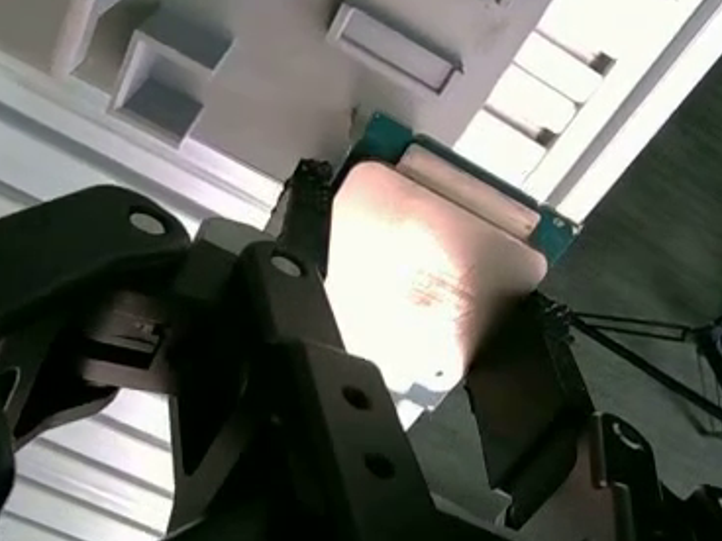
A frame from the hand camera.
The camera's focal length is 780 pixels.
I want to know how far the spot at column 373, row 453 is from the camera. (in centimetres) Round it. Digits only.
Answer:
8
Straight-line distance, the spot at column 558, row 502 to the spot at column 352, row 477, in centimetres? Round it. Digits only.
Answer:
5
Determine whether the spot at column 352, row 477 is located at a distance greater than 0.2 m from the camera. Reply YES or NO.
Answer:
NO
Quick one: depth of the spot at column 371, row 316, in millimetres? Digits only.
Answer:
150
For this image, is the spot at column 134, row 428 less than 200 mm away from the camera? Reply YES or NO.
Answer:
NO
